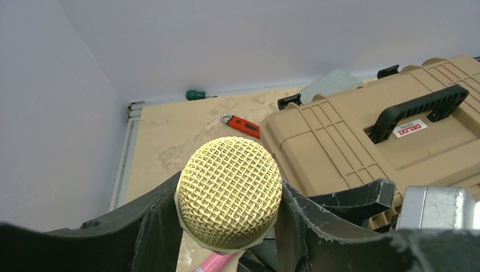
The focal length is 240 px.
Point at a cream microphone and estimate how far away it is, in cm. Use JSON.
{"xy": [228, 187], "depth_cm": 10.7}
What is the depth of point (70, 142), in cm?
50.8
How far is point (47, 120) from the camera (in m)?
0.454
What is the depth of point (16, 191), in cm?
37.7
